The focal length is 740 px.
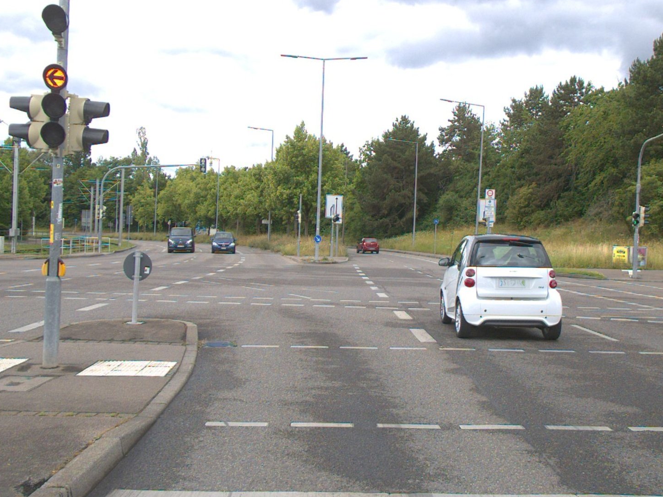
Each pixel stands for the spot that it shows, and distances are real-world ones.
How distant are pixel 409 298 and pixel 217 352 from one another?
962cm

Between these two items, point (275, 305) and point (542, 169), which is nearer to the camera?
point (275, 305)

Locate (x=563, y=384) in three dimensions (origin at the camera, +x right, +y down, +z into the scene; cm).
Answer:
(245, 136, 775)

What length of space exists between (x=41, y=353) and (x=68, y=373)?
145cm

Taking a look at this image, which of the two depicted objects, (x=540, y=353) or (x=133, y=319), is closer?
(x=540, y=353)

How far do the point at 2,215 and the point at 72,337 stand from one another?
244 feet

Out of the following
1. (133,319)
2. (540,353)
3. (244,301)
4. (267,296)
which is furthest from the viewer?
(267,296)

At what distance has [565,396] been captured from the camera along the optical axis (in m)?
7.23

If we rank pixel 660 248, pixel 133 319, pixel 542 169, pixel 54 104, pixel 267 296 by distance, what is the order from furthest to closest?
pixel 542 169, pixel 660 248, pixel 267 296, pixel 133 319, pixel 54 104

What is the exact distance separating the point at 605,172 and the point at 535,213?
38.8 ft

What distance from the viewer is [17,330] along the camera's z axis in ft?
37.2

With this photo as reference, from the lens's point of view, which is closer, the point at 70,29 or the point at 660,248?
the point at 70,29

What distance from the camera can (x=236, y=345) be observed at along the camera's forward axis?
1023 cm

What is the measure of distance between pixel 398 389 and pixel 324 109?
1431 inches

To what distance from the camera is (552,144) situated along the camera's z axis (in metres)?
69.8

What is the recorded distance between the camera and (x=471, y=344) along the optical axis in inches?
416

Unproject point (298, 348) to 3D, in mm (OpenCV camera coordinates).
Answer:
(-435, 1283, 9947)

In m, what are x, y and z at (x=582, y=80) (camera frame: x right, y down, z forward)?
(24.02, -15.29, 69.70)

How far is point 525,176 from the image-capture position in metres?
72.0

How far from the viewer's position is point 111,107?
8.05 m

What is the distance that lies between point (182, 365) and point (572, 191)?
215 feet

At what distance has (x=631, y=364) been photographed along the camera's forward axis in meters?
9.08

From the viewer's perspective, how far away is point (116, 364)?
27.9ft
